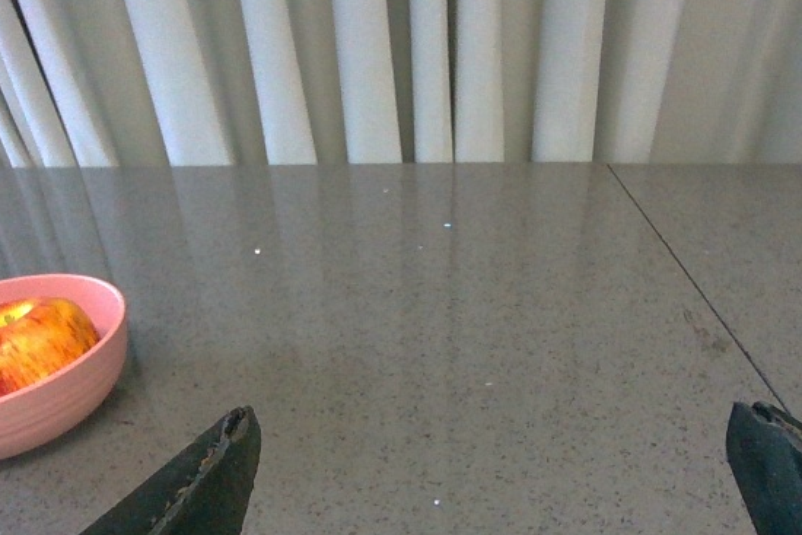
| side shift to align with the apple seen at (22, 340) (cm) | left 22.6 |
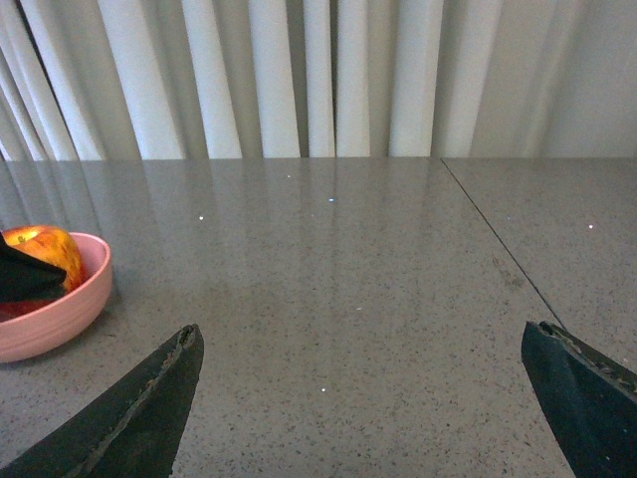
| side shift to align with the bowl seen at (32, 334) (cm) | left 20.8 |
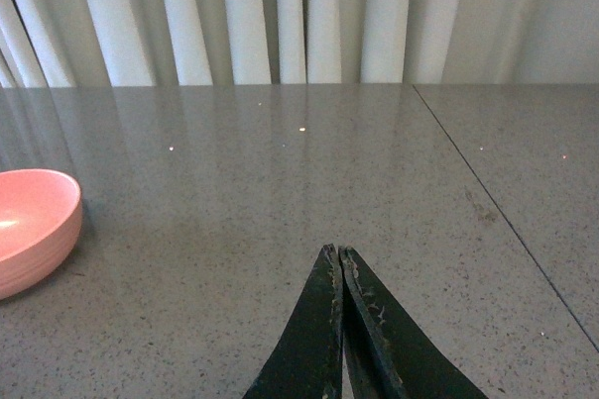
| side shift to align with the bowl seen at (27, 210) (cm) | left 25.8 |
